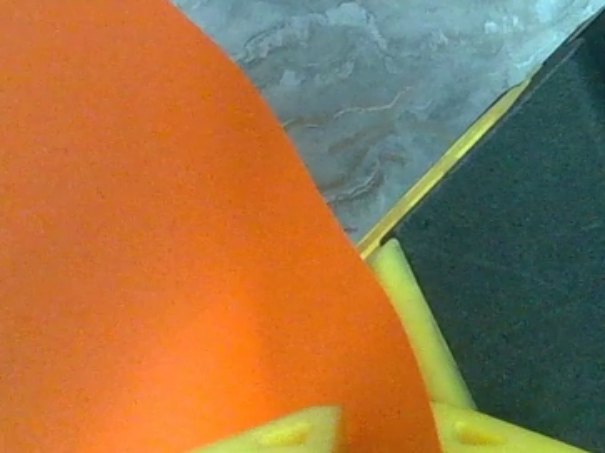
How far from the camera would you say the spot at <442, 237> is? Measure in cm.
8.7cm
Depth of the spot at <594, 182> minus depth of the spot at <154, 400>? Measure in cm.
-4.3cm
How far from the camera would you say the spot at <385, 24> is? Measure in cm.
18.1cm
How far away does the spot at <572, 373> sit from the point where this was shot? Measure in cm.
8.6cm
